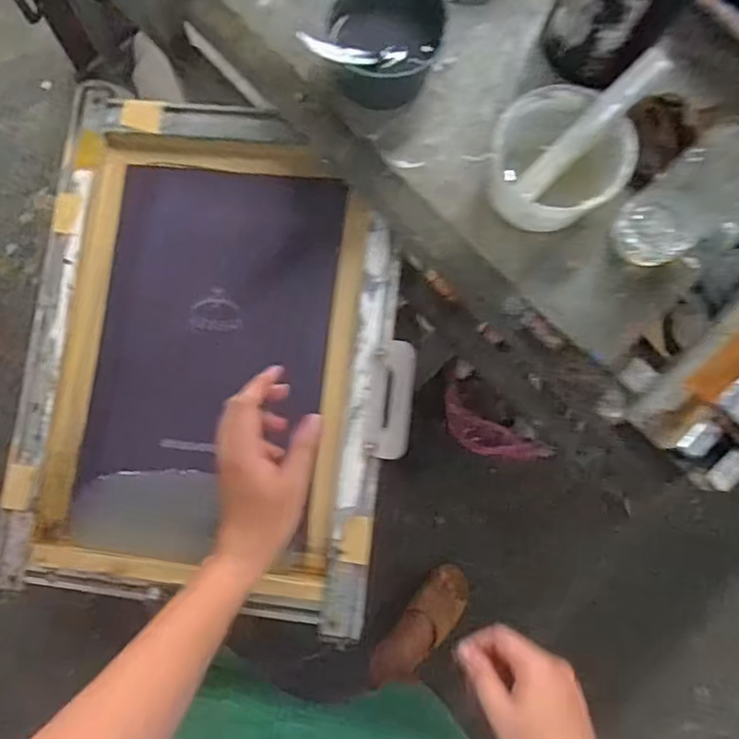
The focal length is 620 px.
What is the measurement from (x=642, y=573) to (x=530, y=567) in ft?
0.717

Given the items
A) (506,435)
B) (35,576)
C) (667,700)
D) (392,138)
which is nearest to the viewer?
(392,138)

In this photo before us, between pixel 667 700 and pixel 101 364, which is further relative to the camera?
pixel 667 700

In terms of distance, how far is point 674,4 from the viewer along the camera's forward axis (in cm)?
50.7

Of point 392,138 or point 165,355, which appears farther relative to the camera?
point 165,355

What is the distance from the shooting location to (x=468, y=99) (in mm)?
595

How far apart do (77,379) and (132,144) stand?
27.5 centimetres

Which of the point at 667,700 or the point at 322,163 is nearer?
the point at 322,163

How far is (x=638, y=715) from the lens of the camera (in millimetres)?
1276

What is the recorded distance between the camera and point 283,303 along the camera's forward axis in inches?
27.30

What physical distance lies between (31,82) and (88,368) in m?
1.104

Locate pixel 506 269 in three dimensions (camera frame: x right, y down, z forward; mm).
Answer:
(128, -94, 588)

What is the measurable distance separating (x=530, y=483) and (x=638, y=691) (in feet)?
1.459

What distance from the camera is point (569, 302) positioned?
0.583m

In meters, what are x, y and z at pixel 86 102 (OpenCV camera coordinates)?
(-0.323, -0.304, 0.683)

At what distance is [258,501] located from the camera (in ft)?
1.617

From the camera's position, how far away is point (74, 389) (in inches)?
26.97

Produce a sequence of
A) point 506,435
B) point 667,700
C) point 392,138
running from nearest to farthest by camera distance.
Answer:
point 392,138
point 506,435
point 667,700

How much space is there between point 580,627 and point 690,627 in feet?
0.693

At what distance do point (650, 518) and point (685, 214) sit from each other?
932 mm

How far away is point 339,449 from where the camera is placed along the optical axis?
26.21 inches

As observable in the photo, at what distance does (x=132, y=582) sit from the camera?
651 mm

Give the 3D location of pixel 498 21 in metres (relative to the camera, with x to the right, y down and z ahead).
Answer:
(0.127, -0.342, 0.604)
